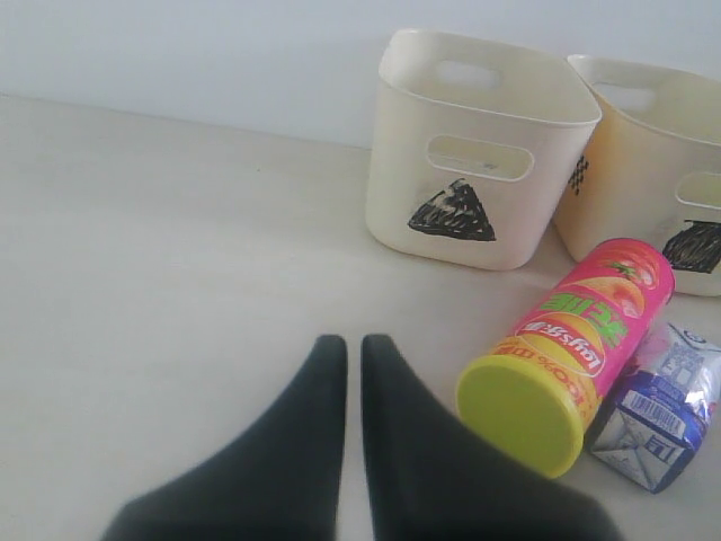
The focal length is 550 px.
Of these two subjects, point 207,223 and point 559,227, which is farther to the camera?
point 559,227

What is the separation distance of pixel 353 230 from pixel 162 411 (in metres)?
0.245

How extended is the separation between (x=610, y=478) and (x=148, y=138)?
1.736 feet

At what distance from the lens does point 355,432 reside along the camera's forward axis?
0.116m

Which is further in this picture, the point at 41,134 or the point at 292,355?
the point at 41,134

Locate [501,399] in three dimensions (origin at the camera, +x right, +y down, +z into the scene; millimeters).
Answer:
(77, 83, 301)

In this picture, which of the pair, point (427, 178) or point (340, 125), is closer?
point (427, 178)

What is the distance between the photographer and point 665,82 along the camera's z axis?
0.619m

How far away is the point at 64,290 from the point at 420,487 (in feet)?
1.274

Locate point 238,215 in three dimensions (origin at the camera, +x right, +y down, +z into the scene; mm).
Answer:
(-108, -27, 501)

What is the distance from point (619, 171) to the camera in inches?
17.74

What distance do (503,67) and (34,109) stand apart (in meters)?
0.517

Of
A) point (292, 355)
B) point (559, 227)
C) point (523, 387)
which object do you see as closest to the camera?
point (523, 387)

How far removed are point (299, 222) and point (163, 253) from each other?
0.123m

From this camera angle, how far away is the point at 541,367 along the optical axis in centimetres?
29.1

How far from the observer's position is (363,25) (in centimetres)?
59.7

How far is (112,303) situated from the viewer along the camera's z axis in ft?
1.256

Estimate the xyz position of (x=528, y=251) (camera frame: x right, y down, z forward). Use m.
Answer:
(0.149, 0.005, 0.484)

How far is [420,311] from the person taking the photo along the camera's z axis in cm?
42.8

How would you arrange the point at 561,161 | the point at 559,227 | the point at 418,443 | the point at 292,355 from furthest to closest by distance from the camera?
the point at 559,227, the point at 561,161, the point at 292,355, the point at 418,443

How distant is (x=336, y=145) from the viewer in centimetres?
66.6

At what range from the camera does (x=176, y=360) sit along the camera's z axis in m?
0.351

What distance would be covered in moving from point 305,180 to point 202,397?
295mm
